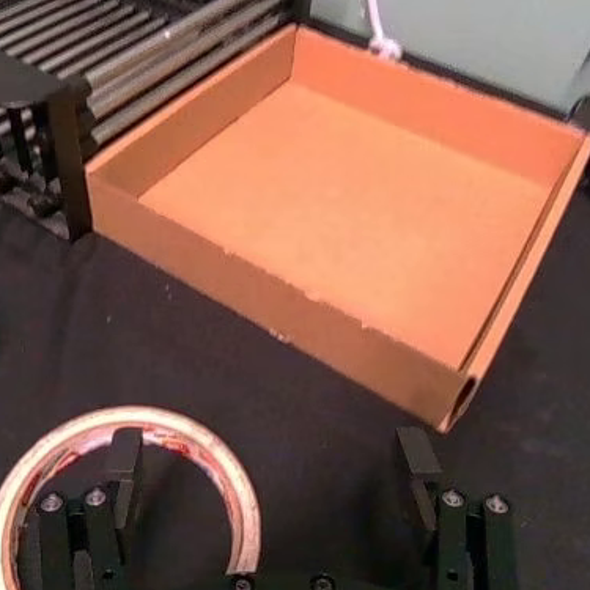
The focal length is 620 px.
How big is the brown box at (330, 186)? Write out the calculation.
Physical size: about 20.0 cm
Opposite edges: (171, 104), (524, 288)
Size in the image = sqrt((524 - 171)^2 + (288 - 104)^2) = 398 px
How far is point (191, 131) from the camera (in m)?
0.358
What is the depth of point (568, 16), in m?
0.410
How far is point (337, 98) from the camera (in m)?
0.424
